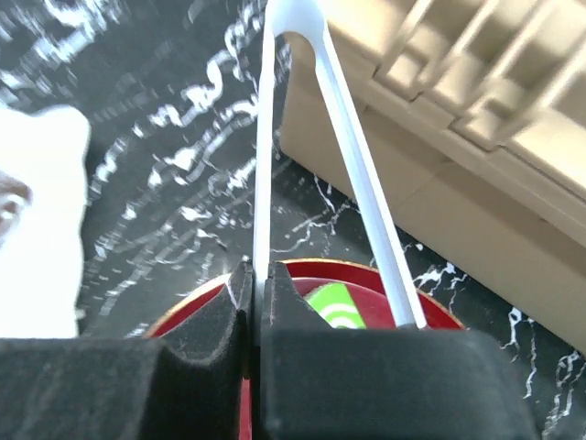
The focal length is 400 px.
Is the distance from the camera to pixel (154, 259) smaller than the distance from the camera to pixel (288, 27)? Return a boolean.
False
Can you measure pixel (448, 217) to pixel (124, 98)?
0.278 m.
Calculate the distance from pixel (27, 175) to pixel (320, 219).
0.228 m.
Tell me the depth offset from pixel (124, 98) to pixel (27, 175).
-0.044 m.
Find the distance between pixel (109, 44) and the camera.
0.347 m.
